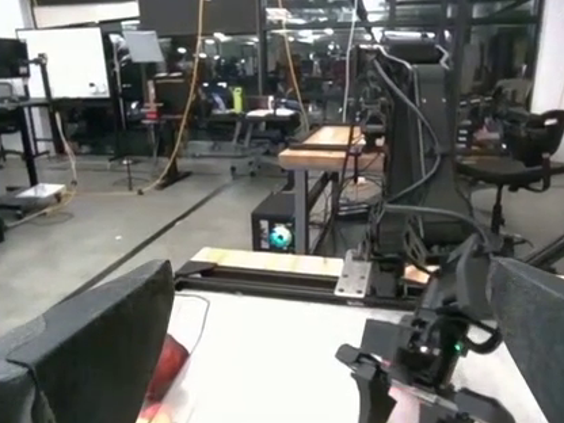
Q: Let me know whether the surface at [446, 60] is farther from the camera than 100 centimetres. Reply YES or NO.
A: NO
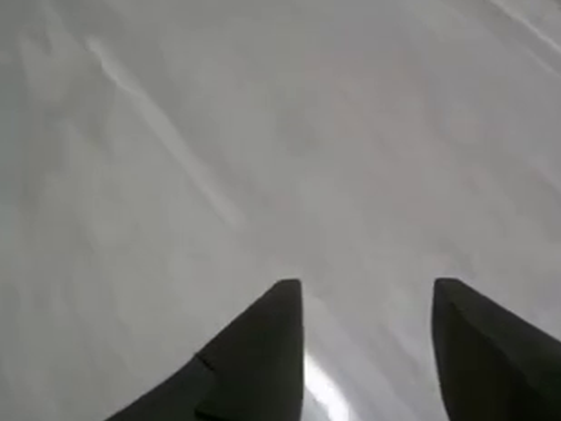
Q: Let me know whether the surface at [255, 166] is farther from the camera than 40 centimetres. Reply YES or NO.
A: NO
